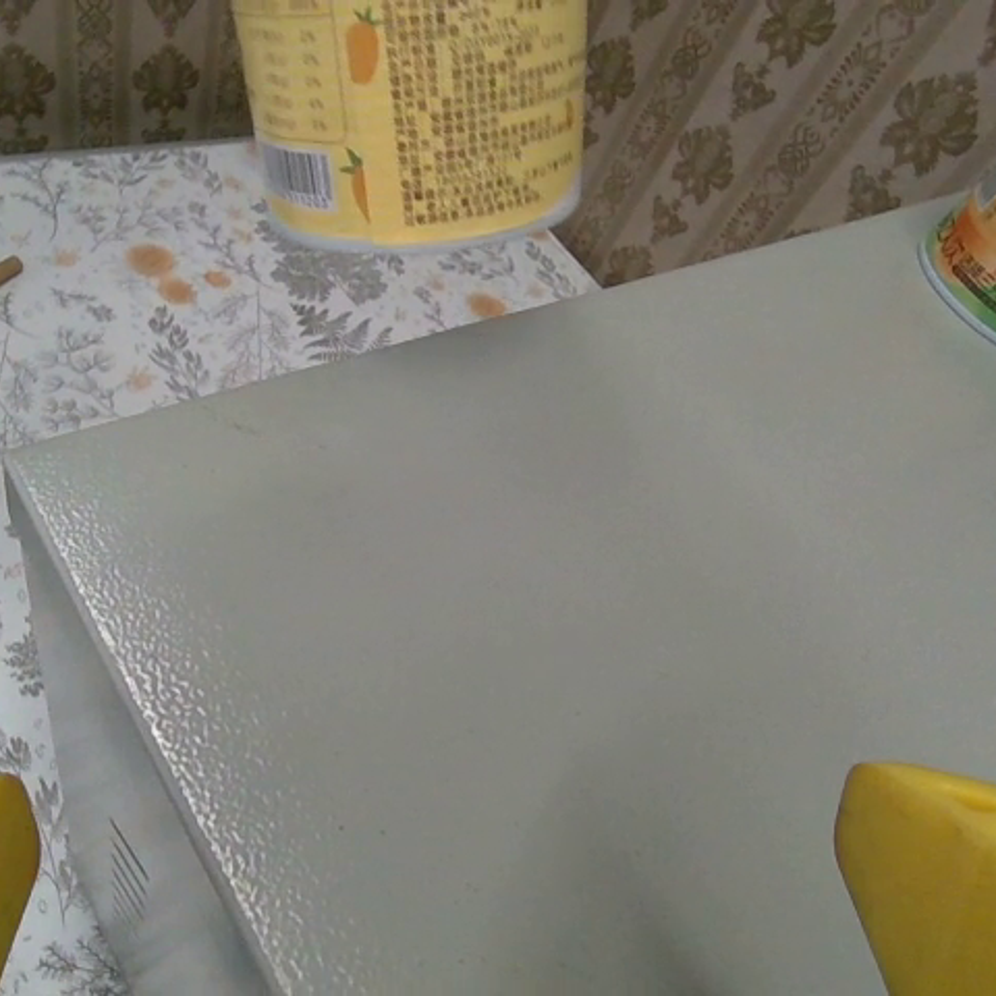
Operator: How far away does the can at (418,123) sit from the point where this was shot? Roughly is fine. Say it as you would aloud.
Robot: fifteen centimetres
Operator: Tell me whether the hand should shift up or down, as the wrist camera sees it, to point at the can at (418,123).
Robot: up
